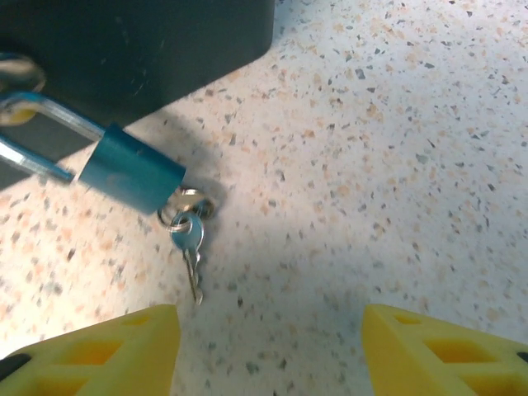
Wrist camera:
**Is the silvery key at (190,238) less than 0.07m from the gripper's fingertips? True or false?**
True

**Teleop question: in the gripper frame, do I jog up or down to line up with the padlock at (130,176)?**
Up

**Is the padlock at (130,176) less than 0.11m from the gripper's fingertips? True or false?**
True

